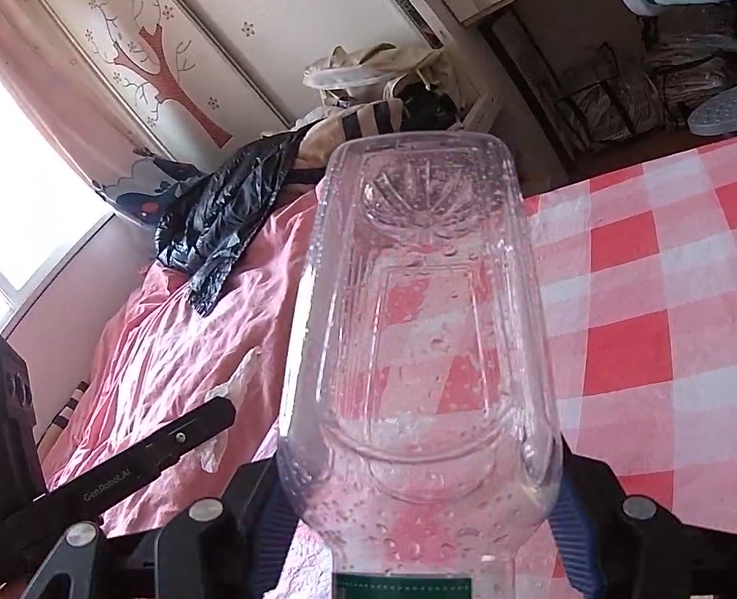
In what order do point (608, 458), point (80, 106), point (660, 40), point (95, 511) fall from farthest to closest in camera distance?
point (80, 106) > point (660, 40) > point (608, 458) > point (95, 511)

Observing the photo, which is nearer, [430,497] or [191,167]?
[430,497]

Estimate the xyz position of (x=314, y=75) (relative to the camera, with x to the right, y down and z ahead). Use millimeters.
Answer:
(-147, -556, 1018)

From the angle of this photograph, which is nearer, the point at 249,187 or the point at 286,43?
the point at 249,187

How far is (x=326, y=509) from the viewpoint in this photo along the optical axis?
3.56 inches

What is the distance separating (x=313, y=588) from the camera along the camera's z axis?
255 mm

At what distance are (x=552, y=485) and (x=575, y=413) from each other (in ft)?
0.551

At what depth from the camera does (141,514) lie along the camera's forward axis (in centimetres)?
40.6

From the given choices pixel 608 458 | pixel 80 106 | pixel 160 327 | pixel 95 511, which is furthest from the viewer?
pixel 80 106

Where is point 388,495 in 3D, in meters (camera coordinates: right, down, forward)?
(0.003, 0.041, 0.087)

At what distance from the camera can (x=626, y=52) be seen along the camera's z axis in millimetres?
1123

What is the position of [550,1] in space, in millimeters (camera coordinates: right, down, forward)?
(585, -1034, 1195)

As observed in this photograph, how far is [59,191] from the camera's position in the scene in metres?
1.411

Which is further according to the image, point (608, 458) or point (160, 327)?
point (160, 327)

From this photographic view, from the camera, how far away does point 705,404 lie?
172 mm

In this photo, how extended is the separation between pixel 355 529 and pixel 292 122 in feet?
4.829

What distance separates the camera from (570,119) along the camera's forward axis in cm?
119.7

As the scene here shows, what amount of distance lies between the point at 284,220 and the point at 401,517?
70.7 cm

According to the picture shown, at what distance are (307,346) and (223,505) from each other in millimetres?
47

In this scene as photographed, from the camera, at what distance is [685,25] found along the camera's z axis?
0.933 meters

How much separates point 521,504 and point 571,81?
1509mm

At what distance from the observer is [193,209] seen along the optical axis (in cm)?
130.5

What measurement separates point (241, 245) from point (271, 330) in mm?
307
